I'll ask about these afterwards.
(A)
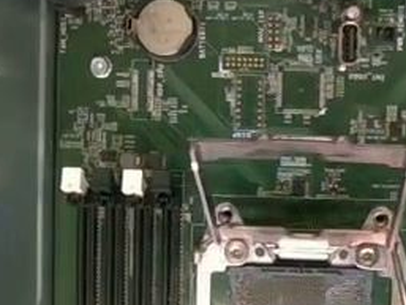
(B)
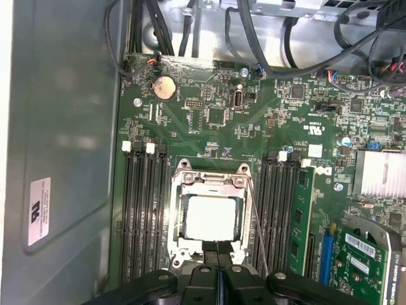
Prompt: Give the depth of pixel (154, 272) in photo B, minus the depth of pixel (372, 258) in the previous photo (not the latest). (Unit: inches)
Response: -4.2

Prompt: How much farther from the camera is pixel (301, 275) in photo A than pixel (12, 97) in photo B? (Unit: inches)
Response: 5.4

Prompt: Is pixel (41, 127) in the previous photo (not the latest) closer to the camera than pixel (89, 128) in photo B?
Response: nope

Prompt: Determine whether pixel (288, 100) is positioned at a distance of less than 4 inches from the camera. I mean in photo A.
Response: nope

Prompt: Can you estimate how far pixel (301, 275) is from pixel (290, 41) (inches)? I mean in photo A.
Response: 3.3

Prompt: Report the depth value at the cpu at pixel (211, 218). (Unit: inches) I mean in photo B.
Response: 9.1

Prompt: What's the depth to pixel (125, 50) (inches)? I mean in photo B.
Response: 9.2

